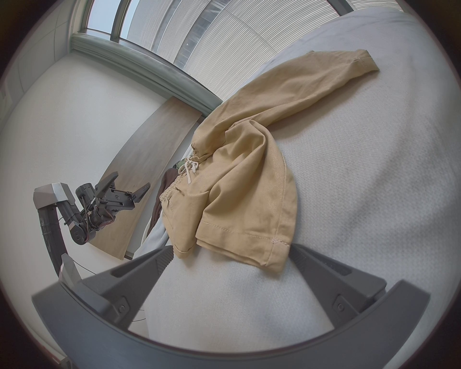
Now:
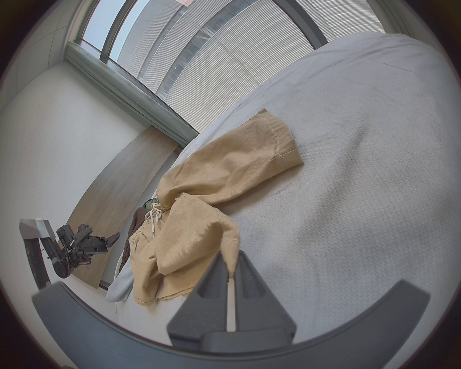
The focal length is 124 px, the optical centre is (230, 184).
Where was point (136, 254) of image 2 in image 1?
[169, 210]
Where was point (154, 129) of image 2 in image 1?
[175, 100]
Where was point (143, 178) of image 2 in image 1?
[169, 147]
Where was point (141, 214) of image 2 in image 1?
[171, 175]
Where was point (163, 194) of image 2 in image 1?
[204, 137]
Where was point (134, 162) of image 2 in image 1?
[159, 132]
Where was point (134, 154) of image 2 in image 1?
[158, 124]
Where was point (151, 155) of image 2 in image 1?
[175, 125]
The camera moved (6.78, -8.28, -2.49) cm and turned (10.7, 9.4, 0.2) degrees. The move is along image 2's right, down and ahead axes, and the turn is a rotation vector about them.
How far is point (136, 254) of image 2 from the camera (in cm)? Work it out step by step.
Same point in image 1: (169, 210)
Lens distortion: too large to triangulate
Depth: about 28.2 cm
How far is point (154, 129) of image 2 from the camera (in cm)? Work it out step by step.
Same point in image 1: (175, 100)
Lens distortion: too large to triangulate
Depth: about 116.0 cm
